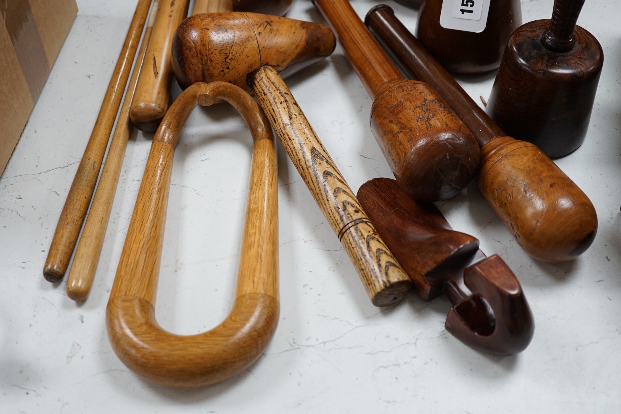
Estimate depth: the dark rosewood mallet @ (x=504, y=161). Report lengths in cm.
About 73.4 centimeters.
